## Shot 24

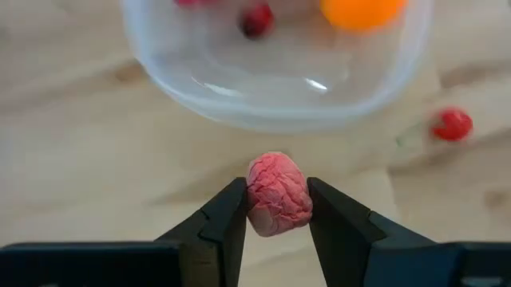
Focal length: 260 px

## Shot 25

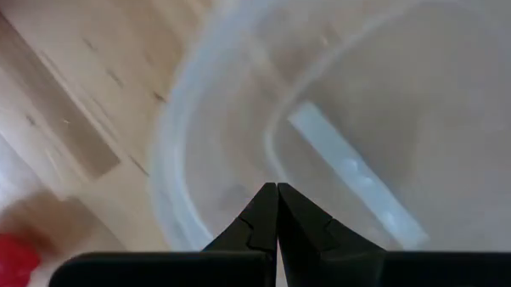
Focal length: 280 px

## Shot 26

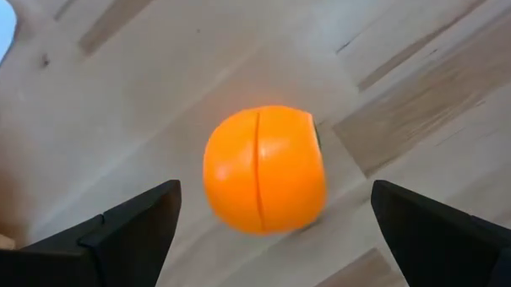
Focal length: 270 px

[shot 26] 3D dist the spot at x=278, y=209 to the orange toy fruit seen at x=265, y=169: 0.7 inches
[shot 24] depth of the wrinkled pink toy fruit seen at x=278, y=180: 3.7 inches
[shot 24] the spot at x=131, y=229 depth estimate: 7.7 inches
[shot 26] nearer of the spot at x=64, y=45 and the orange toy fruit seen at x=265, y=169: the orange toy fruit seen at x=265, y=169
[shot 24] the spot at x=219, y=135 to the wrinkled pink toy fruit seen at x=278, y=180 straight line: 4.1 inches
